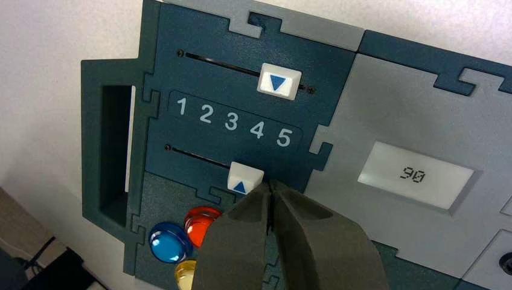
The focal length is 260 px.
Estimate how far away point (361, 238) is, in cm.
7.5
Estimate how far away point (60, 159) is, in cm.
29.6
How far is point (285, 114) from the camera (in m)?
0.134
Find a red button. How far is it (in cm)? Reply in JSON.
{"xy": [203, 214], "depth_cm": 16.3}
